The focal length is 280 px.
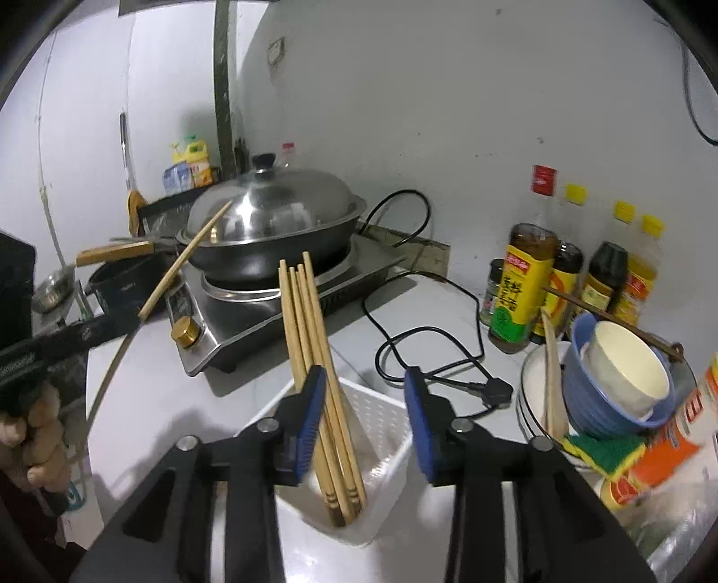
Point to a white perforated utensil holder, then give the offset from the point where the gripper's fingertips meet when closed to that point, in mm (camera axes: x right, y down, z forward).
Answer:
[382, 417], offset (13, 51, 64)

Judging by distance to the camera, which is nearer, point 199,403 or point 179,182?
point 199,403

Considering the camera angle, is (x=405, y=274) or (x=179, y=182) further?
(x=179, y=182)

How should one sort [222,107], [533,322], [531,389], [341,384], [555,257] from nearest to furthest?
[341,384], [531,389], [555,257], [533,322], [222,107]

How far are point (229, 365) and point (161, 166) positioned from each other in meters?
1.014

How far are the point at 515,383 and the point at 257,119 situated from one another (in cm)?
108.9

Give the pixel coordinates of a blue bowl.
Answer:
[597, 403]

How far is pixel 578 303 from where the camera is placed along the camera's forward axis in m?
0.259

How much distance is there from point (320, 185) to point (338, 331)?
225mm

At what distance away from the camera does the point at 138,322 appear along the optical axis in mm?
129

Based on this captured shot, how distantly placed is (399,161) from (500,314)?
360mm

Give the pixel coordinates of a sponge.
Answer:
(601, 448)

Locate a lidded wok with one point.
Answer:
(269, 224)

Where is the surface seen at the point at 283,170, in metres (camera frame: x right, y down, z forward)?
(-0.128, -0.208, 0.392)

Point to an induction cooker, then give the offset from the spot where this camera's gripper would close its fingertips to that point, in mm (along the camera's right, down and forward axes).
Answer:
(251,332), offset (-136, 2, 185)

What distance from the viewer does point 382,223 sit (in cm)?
61.1

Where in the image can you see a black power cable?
(496, 392)

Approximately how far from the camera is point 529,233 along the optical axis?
285mm

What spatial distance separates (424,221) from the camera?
530mm

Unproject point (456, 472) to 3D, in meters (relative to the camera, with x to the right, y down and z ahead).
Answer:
(0.027, 0.050, 0.065)

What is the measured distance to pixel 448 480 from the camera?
6.6 centimetres

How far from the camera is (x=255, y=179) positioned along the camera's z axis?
0.363 m

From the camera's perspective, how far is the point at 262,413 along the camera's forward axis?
0.566 feet
